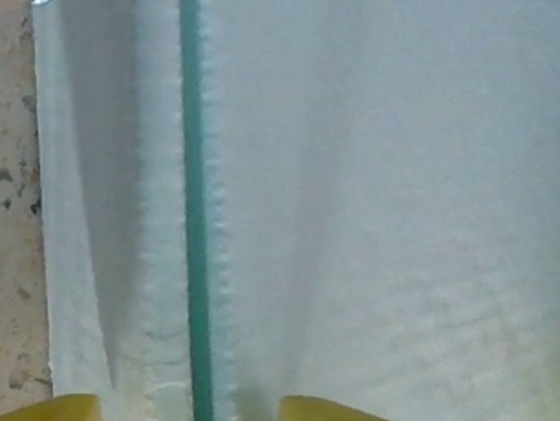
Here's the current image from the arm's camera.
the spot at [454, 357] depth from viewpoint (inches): 5.0
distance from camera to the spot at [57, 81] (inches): 4.2
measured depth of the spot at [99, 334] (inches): 3.9
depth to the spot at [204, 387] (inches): 3.6
